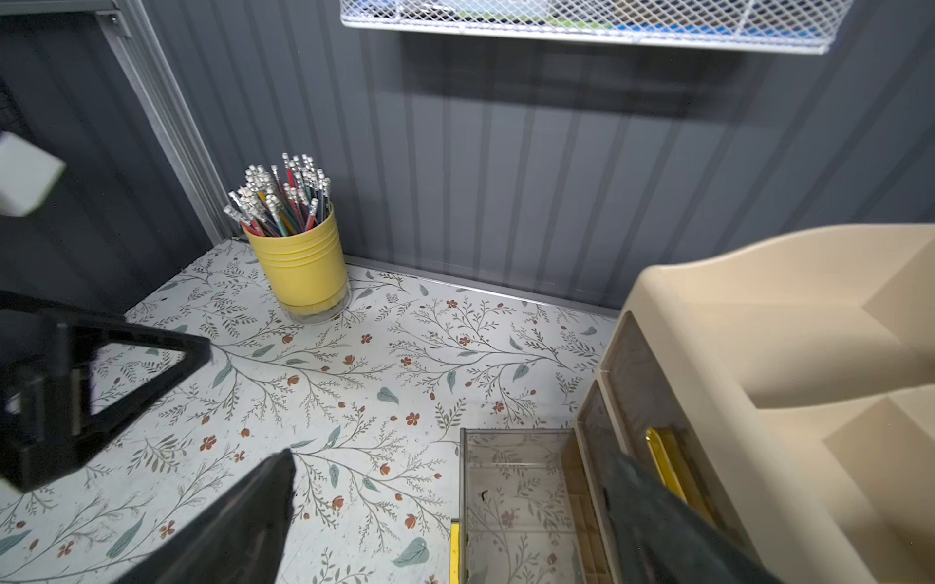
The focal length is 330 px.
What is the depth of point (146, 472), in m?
0.358
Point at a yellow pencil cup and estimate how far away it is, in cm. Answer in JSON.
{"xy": [300, 260], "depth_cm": 42.8}
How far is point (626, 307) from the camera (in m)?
0.214
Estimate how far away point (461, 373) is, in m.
0.456
